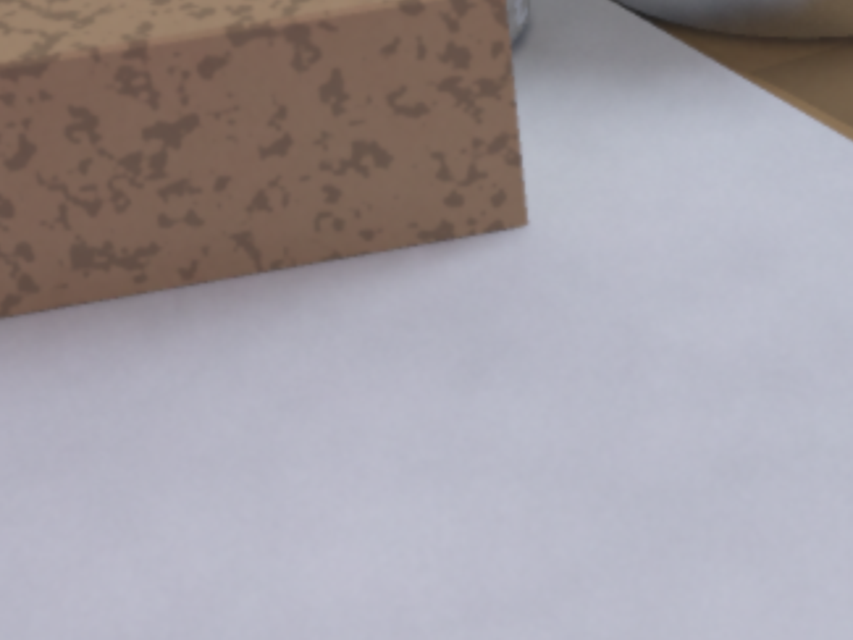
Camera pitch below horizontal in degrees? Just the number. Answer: 33
